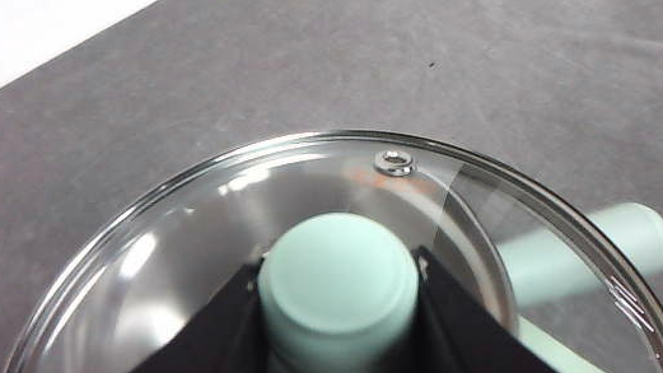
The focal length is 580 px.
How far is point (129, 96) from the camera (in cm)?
50.0
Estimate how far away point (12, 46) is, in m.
0.51
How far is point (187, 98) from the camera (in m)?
0.50
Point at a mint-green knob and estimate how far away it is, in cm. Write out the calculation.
Pixel: (339, 276)
Edges: (261, 301), (415, 301)
Span in the image = 415 − 261 = 154 px
Real span ≈ 2.8 cm
Depth = focal length × real span ÷ span in the image = 580 × 2.8 ÷ 154 = 10.5 cm
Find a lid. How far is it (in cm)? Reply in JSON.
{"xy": [528, 257], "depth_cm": 17.0}
